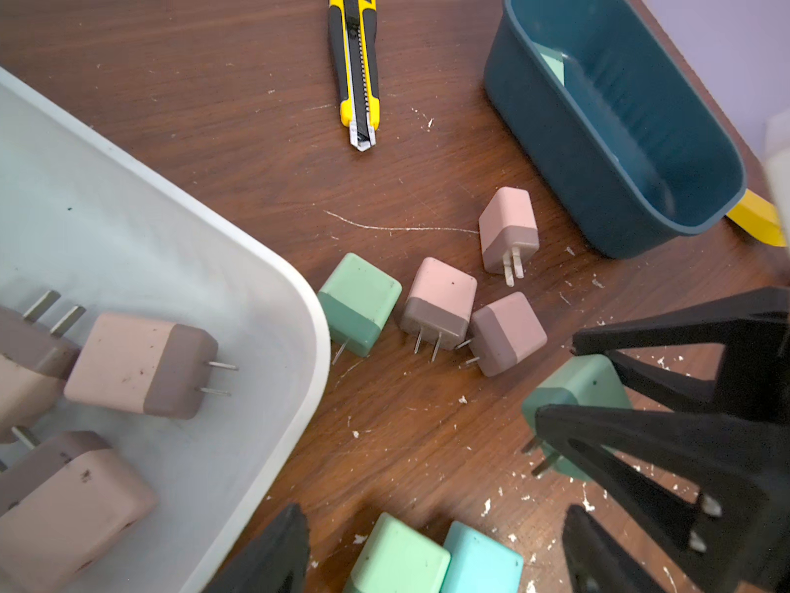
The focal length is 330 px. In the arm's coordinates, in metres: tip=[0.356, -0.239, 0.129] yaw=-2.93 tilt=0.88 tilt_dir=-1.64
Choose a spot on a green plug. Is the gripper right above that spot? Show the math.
Green plug: pixel (396, 559)
Spot straight below the gripper: (371, 485)
Offset right in the picture ≈ 0.010 m
Offset up in the picture ≈ -0.030 m
Picture right, in the arm's axes = (cos(yaw), sin(yaw)) = (cos(-2.93), sin(-2.93)) = (-0.978, -0.210)
Picture up, in the arm's axes = (-sin(yaw), cos(yaw)) = (0.210, -0.978)
Move = offset right × picture right + offset up × picture up = 0.010 × (-0.978, -0.210) + (-0.030) × (0.210, -0.978) = (-0.016, 0.027) m
Goal = tip + move = (0.356, -0.239) + (-0.016, 0.027) = (0.340, -0.212) m
Length of the move = √((-0.016)² + 0.027²) = 0.031 m
Lined up (within 0.02 m)? 0.031 ≥ 0.02, so no
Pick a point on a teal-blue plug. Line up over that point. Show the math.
Teal-blue plug: pixel (485, 562)
Spot straight below the gripper: (371, 485)
Offset right in the picture ≈ 0.057 m
Offset up in the picture ≈ -0.035 m
Picture right, in the arm's axes = (cos(yaw), sin(yaw)) = (cos(-2.93), sin(-2.93)) = (-0.978, -0.210)
Picture up, in the arm's axes = (-sin(yaw), cos(yaw)) = (0.210, -0.978)
Move = offset right × picture right + offset up × picture up = 0.057 × (-0.978, -0.210) + (-0.035) × (0.210, -0.978) = (-0.063, 0.022) m
Goal = tip + move = (0.356, -0.239) + (-0.063, 0.022) = (0.293, -0.217) m
Length of the move = √((-0.063)² + 0.022²) = 0.067 m
Lined up before moving (within 0.02 m)? 0.067 ≥ 0.02, so no
